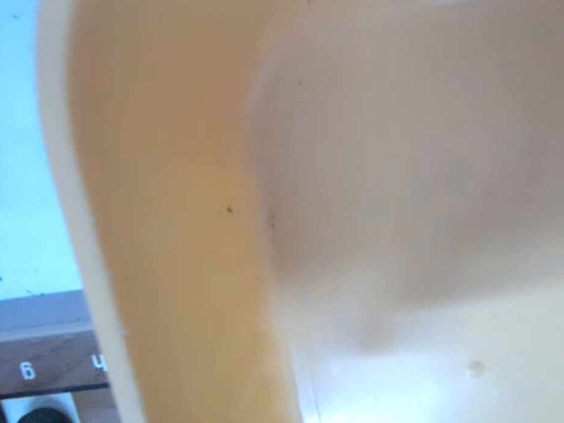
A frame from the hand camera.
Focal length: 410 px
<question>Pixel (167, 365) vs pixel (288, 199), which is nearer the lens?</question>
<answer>Pretty sure it's pixel (167, 365).</answer>
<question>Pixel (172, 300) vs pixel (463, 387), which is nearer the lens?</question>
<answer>Pretty sure it's pixel (172, 300).</answer>
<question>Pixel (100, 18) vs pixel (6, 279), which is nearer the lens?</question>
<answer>Pretty sure it's pixel (100, 18).</answer>
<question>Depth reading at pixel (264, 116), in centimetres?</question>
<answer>I'd estimate 13.1 centimetres.</answer>
